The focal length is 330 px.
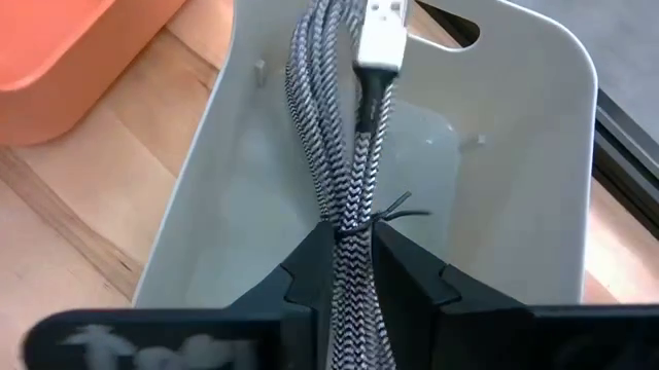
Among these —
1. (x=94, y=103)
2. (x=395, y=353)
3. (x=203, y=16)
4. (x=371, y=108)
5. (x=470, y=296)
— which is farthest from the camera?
(x=203, y=16)

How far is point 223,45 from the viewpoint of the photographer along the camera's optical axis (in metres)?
0.19

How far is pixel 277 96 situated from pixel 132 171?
0.271 feet

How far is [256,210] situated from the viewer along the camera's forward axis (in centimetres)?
16.9

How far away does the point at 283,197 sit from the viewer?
0.564 feet

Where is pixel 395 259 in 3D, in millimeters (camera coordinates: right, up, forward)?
(16, -18, 80)

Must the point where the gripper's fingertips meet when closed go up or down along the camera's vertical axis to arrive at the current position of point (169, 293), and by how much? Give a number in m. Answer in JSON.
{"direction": "down", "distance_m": 0.025}

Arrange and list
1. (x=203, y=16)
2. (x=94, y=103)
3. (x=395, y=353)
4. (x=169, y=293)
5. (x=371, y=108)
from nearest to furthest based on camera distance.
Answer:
(x=395, y=353), (x=371, y=108), (x=169, y=293), (x=94, y=103), (x=203, y=16)

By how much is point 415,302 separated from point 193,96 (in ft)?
0.52

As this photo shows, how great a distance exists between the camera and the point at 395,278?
8.1cm

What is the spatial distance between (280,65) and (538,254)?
0.15 meters

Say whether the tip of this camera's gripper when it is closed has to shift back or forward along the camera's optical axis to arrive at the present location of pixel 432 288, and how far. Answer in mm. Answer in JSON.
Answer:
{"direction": "back", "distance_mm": 45}

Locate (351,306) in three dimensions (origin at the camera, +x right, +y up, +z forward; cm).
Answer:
(0.7, -3.9, 10.5)

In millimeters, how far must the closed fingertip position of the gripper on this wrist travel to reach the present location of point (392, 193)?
79

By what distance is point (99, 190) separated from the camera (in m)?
0.16

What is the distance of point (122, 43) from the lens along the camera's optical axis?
15.1 centimetres

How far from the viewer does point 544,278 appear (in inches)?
4.68

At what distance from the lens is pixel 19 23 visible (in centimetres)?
16.7

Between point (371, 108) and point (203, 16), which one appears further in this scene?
point (203, 16)

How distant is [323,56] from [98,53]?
9.6 cm

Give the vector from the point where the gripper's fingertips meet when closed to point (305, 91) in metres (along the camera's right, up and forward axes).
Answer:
(-0.019, 0.052, 0.013)

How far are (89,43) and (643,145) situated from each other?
0.29m

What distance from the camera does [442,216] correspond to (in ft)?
0.61

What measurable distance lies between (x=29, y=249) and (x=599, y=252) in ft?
0.99

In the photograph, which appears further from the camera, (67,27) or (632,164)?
(632,164)

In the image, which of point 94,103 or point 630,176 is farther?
point 630,176

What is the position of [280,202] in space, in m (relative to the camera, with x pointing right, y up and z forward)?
(-0.024, -0.010, 0.171)
